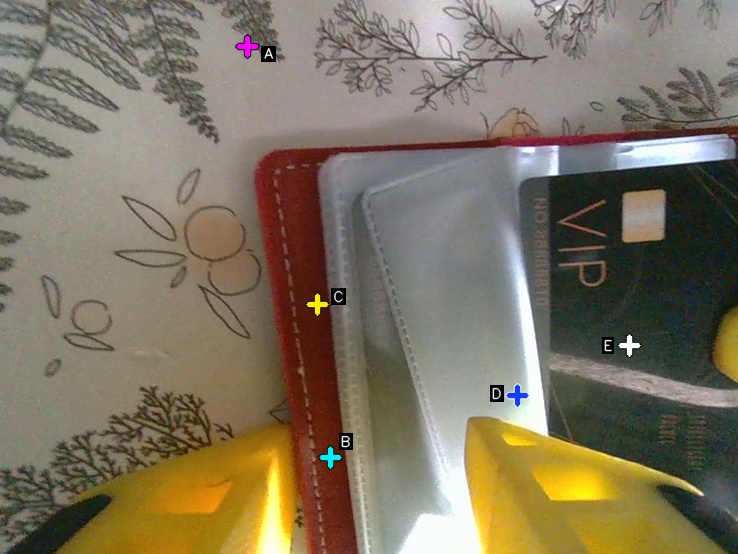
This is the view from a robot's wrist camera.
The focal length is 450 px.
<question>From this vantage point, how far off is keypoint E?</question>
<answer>approx. 4.1 inches</answer>
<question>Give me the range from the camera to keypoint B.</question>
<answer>approx. 3.7 inches</answer>
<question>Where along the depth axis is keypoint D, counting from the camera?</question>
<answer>approx. 4.2 inches</answer>
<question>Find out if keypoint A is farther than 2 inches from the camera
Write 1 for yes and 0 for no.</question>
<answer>1</answer>
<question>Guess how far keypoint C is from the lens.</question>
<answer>approx. 3.5 inches</answer>
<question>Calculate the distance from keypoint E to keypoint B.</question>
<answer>approx. 2.9 inches</answer>
